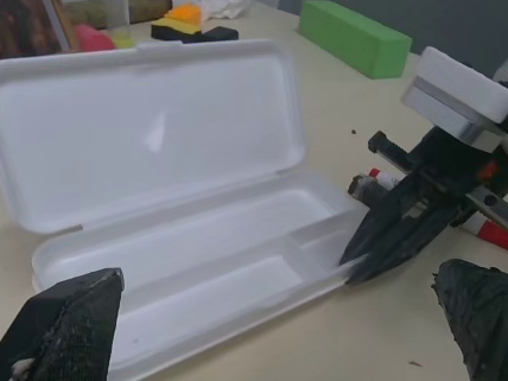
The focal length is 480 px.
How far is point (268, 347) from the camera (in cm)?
25.3
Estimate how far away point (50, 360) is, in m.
0.066
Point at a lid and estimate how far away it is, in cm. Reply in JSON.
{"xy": [124, 150], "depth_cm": 29.6}
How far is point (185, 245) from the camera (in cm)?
31.3
